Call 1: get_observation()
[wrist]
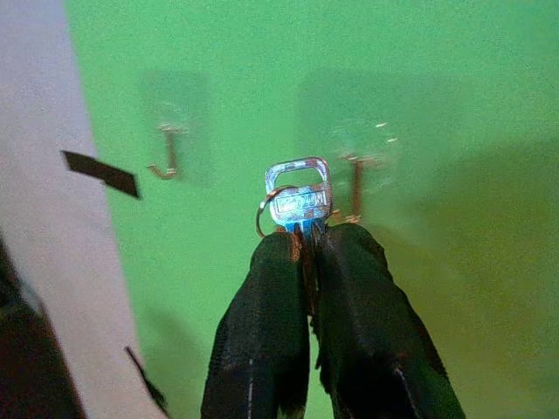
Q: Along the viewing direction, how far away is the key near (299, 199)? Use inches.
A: 4.2 in
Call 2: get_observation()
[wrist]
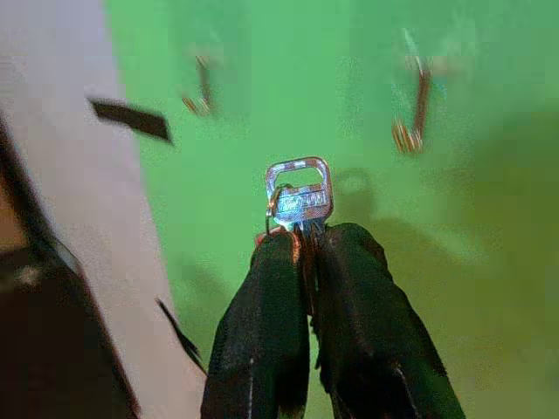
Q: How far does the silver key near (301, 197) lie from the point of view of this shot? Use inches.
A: 4.1 in
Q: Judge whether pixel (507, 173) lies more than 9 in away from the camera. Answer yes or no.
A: no
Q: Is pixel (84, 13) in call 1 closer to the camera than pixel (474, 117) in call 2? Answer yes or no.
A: no
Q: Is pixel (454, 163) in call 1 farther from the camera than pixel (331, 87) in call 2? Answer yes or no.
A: no
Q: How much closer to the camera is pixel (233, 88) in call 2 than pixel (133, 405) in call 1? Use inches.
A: 9.6 in
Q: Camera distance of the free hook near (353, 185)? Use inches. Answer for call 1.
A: 4.9 in
